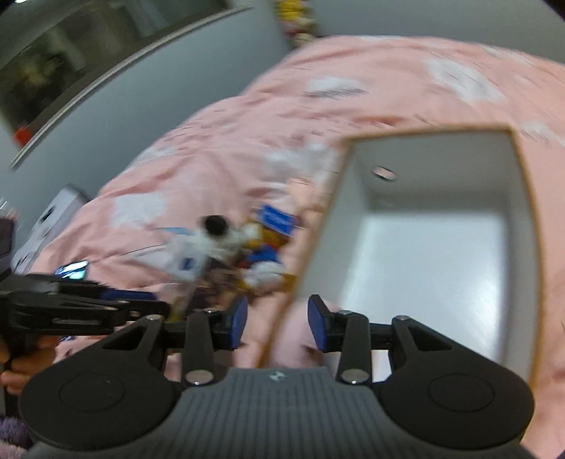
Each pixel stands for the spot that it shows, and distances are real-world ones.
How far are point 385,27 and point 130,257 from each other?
2.161 metres

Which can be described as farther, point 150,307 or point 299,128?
point 299,128

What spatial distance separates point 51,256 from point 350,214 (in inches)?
19.94

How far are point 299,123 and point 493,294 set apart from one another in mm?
456

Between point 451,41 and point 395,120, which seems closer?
point 395,120

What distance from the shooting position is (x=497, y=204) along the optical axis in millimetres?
259

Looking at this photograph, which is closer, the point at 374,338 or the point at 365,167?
the point at 374,338

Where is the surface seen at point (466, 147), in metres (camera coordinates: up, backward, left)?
(0.101, -0.233, -0.214)

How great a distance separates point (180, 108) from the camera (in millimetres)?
1445

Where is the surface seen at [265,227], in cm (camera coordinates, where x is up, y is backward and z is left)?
(1.2, -37.1, 1.8)

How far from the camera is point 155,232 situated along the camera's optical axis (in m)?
0.396

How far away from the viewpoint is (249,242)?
362 millimetres

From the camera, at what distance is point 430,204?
0.323m

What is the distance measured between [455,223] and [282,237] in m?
0.245

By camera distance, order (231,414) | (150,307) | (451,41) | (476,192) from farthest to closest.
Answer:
1. (451,41)
2. (476,192)
3. (150,307)
4. (231,414)

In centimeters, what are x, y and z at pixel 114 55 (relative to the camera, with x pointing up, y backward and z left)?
(106.9, -105.5, 96.5)

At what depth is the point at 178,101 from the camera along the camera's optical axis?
4.656 ft

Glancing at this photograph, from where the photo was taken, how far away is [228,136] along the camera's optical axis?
0.588 metres

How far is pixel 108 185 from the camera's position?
0.524 m

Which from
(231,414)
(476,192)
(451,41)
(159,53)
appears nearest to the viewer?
(231,414)

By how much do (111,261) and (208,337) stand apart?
1.221 ft

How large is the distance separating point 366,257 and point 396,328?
0.898ft

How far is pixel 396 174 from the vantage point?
0.325 meters
